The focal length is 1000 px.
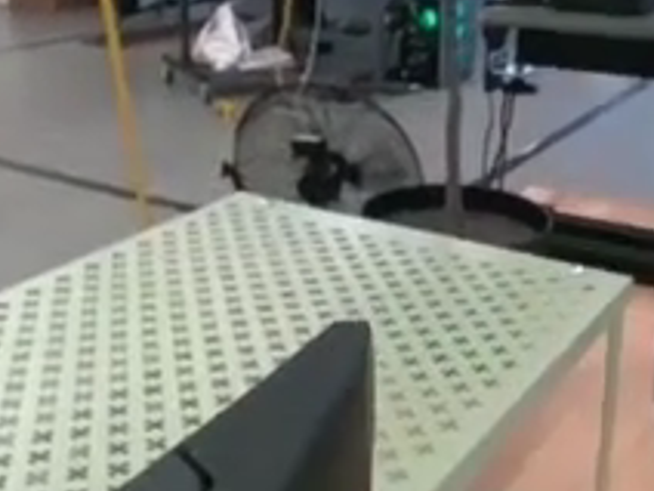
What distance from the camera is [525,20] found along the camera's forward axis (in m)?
1.117

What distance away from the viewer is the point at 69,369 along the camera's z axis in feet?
1.186

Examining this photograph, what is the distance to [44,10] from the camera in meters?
6.613

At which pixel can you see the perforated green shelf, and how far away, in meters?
[103,369], 0.361 meters

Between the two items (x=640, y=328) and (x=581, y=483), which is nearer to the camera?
(x=581, y=483)

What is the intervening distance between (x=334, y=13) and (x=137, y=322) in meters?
4.458

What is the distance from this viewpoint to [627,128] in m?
3.912

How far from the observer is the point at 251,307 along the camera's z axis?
405 millimetres

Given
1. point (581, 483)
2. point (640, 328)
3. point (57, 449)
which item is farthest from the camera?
point (640, 328)

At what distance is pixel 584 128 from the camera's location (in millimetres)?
3928

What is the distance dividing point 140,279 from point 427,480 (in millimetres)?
182

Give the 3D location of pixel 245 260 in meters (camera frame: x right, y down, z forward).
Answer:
(-0.035, 0.006, 0.449)

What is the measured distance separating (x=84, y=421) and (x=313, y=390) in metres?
0.257

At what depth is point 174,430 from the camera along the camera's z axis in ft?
1.062

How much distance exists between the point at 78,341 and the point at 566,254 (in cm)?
49.6

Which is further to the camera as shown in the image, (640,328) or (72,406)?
(640,328)

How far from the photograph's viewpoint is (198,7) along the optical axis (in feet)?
18.584

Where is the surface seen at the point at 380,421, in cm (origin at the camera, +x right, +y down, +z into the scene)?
(1.8, 5.6, 32.5)
